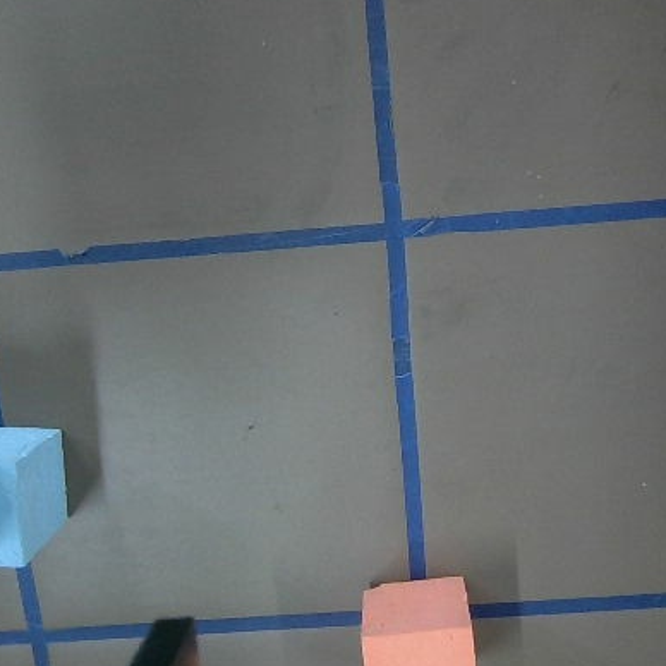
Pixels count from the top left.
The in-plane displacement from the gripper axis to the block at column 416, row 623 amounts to 9 mm right and 127 mm down.
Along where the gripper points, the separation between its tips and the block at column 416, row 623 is 269 mm.
